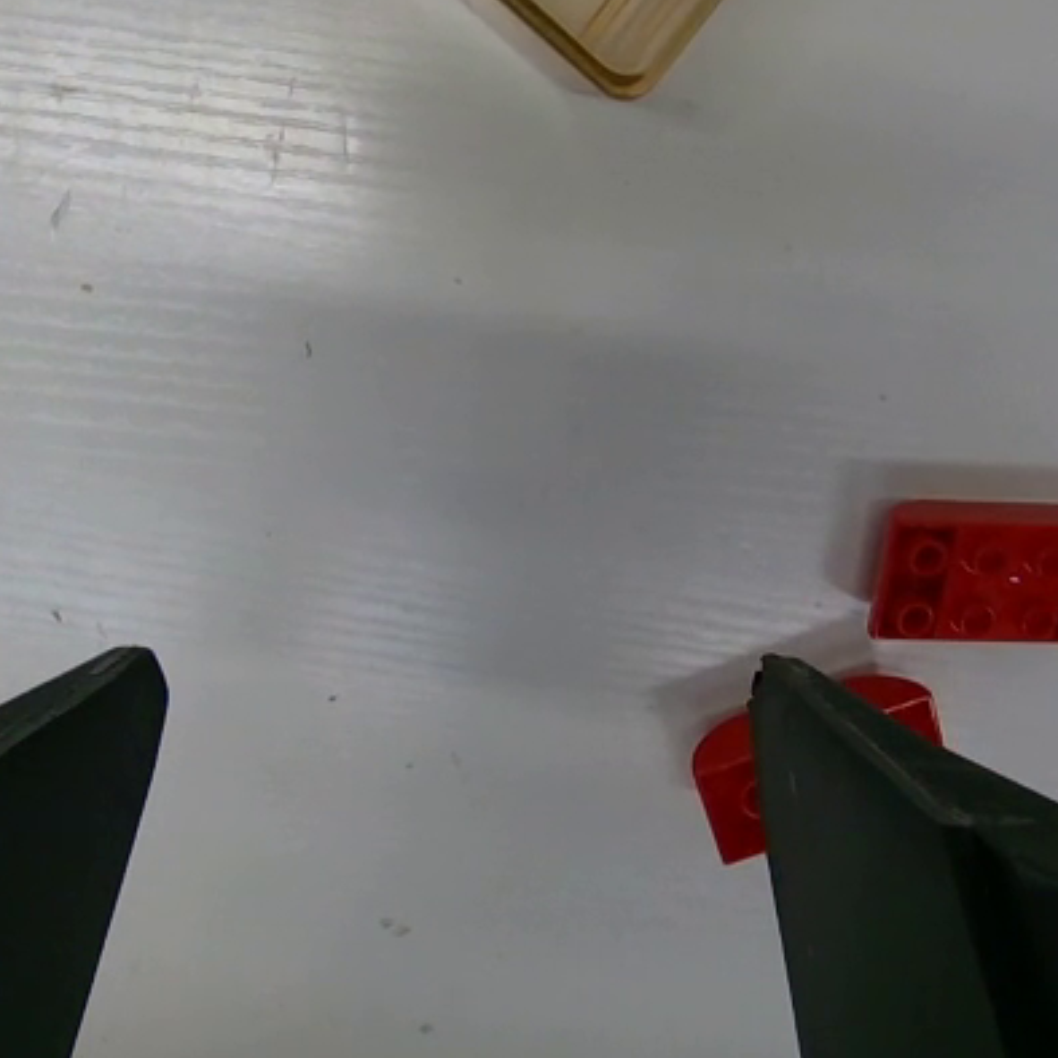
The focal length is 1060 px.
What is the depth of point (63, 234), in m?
0.236
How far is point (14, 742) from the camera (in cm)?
10.7
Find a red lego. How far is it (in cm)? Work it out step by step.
Location: (973, 573)
Endpoints: (1003, 639), (1008, 502)
Apparent span = √((1008 - 1003)² + (639 - 502)²) = 137 px
Physical span ≈ 3.4 cm
Depth = focal length × physical span / apparent span = 1060 × 3.4 / 137 = 26.3 cm
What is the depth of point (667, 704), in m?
0.287
